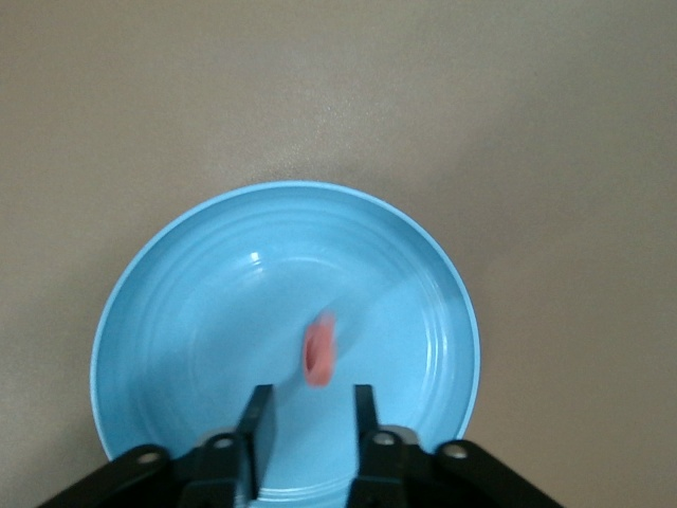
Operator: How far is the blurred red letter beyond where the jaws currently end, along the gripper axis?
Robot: 66mm
